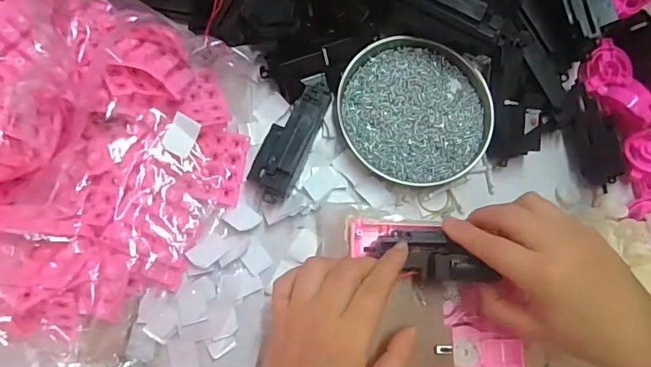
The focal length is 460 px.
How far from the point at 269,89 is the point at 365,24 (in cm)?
10.2

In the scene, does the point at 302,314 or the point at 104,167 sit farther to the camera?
the point at 104,167

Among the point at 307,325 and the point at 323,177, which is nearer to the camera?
the point at 307,325

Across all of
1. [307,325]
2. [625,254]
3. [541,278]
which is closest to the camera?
[541,278]

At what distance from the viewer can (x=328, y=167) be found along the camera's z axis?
40.4cm

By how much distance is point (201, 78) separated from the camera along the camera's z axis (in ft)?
1.338

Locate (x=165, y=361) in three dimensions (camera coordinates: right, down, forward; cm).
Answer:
(-12.1, 13.8, 36.1)

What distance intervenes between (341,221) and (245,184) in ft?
0.289

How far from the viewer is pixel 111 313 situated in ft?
1.149

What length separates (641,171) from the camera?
0.402 m

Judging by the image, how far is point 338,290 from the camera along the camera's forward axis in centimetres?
30.3

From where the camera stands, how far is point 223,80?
0.412 m

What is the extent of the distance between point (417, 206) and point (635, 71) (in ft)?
0.881

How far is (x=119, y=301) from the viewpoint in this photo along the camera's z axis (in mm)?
354

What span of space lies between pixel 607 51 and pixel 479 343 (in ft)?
1.027

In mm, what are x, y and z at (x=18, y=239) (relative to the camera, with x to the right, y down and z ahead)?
(-197, 38, 322)

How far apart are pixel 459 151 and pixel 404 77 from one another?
0.265 ft

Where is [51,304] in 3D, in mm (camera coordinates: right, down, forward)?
(-180, 82, 324)

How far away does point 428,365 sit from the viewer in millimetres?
332

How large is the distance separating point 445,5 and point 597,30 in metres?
0.135

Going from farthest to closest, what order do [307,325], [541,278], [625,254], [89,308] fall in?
[625,254] → [89,308] → [307,325] → [541,278]

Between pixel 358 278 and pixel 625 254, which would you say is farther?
pixel 625 254

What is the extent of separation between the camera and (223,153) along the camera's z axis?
15.52 inches
